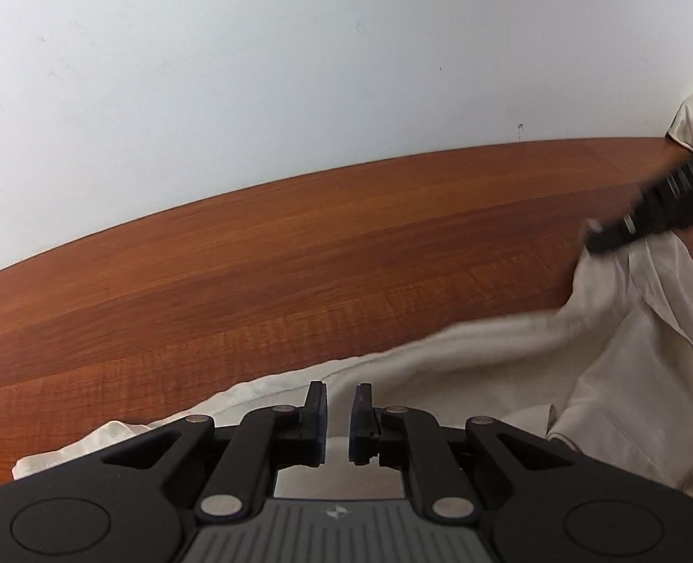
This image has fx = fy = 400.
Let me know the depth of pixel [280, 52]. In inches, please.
11.3 inches
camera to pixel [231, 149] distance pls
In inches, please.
13.2 inches
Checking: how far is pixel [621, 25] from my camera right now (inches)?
12.5 inches
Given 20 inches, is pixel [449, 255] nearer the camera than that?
yes
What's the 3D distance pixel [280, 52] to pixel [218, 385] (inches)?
10.5 inches
